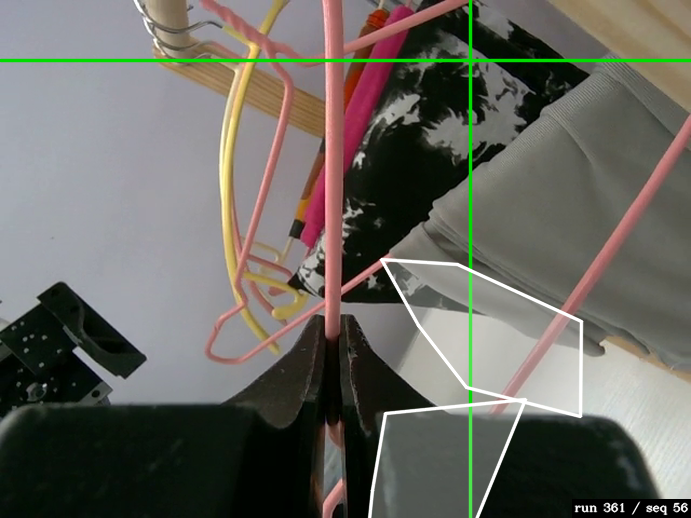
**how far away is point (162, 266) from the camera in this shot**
70.8 centimeters

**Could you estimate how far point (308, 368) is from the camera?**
9.2 centimeters

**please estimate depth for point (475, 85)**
31.9 centimeters

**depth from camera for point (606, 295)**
26.4 centimeters

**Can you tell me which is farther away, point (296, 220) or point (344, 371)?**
Point (296, 220)

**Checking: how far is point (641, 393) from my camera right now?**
45.0 centimeters

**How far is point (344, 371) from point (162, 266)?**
68.9 centimeters

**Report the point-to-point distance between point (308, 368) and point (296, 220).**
37.0 centimeters

